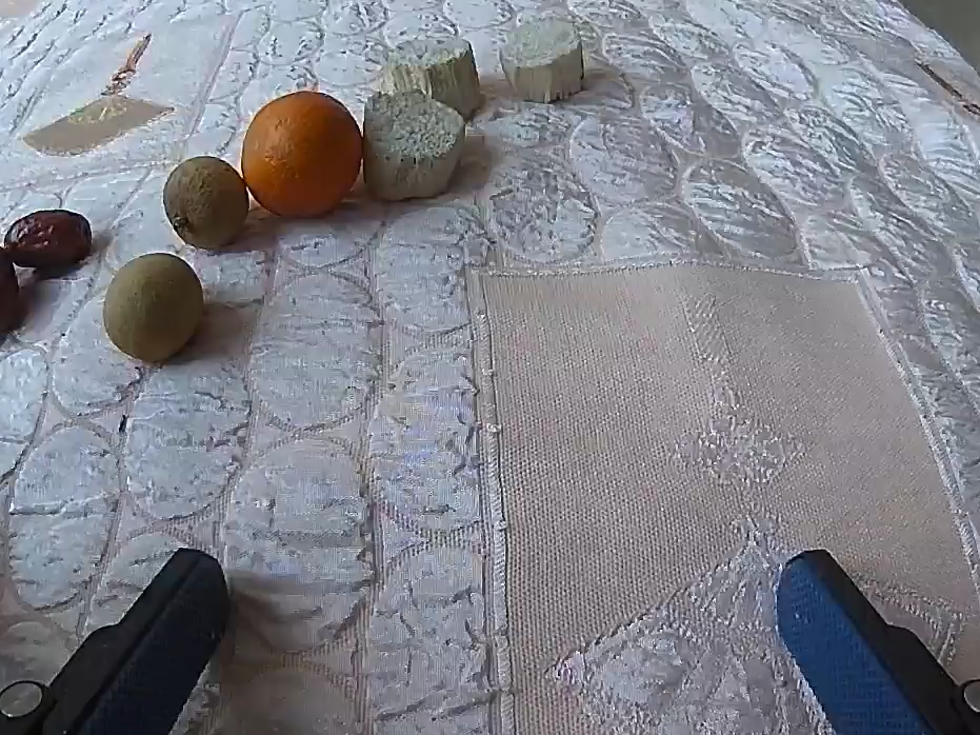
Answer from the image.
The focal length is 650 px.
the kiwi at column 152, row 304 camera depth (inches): 5
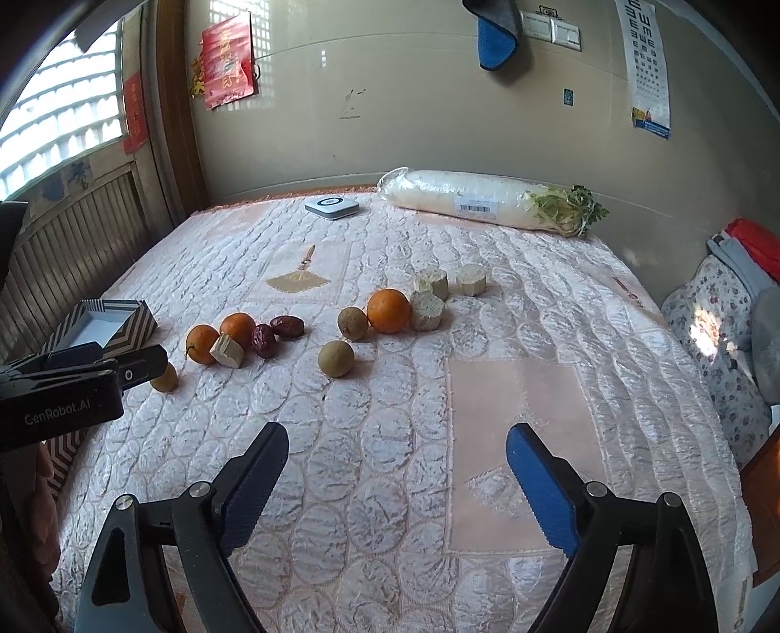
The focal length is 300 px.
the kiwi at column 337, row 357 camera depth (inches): 8
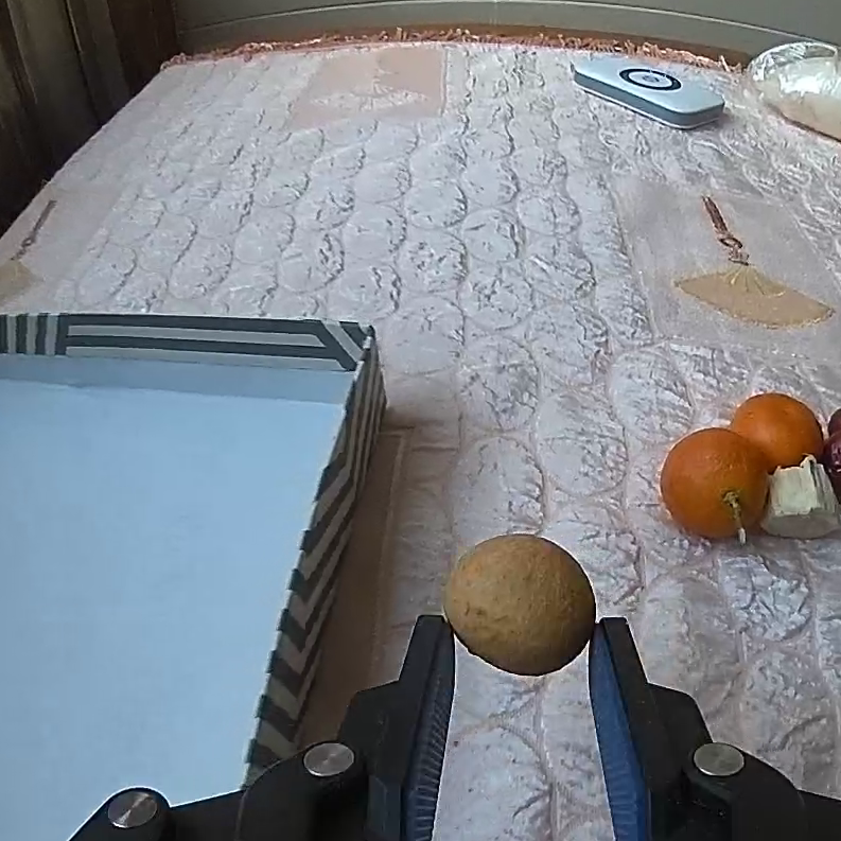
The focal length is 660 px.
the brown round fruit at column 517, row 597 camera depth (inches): 5
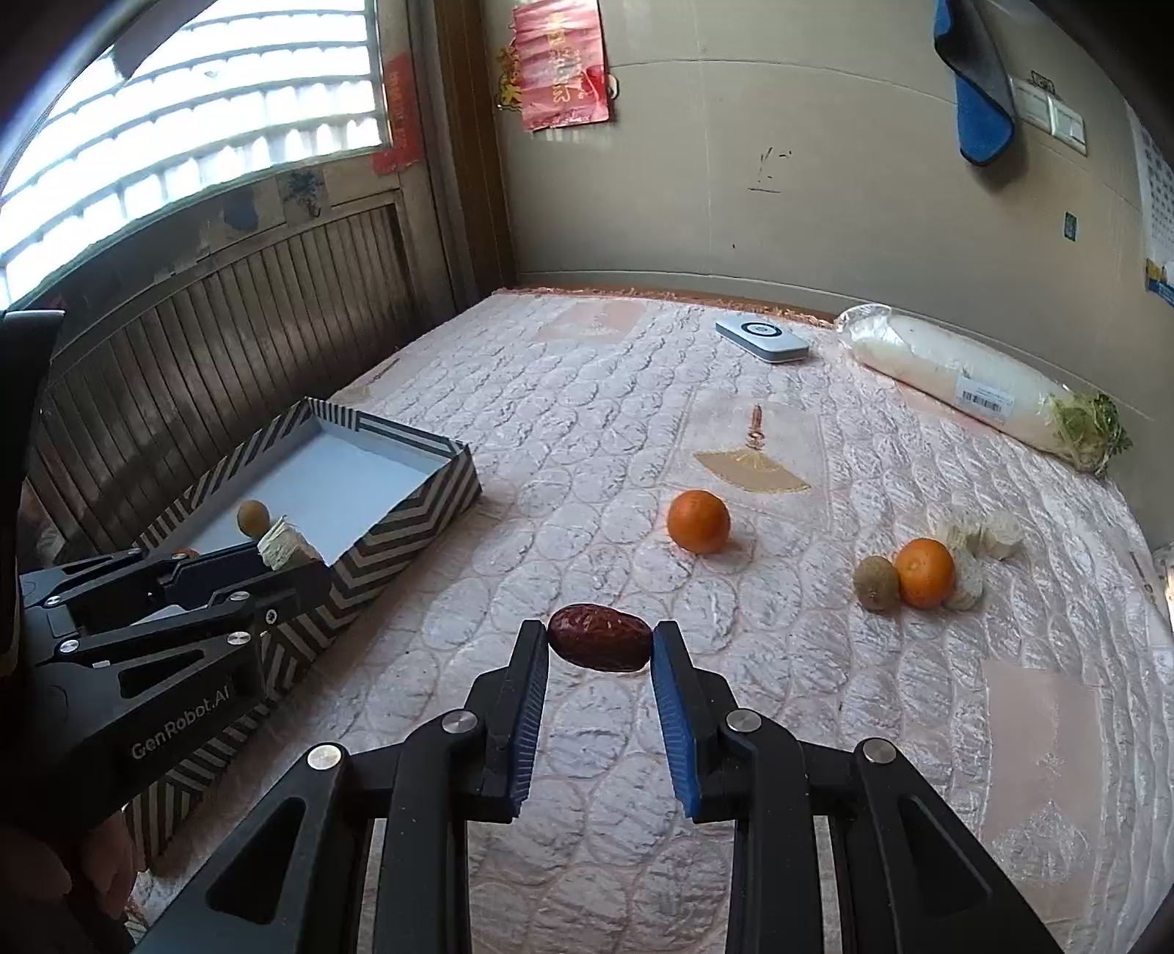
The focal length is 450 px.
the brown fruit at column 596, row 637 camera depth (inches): 5
